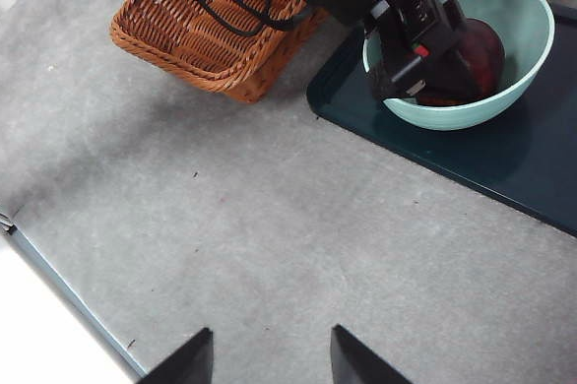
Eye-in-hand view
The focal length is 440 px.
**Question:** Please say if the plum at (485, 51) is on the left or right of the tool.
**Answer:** Right.

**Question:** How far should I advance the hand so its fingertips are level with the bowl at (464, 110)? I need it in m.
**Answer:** About 0.188 m.

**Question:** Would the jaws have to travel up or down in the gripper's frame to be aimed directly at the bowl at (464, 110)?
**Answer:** Up.

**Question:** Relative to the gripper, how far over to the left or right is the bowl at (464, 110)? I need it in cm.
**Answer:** Right: 12.3 cm.

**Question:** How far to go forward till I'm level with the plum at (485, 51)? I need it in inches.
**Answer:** About 8.3 in.

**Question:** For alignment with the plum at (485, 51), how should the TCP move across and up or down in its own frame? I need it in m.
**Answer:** Right: 0.140 m and up: 0.078 m.

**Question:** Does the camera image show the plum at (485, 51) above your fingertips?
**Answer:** Yes.

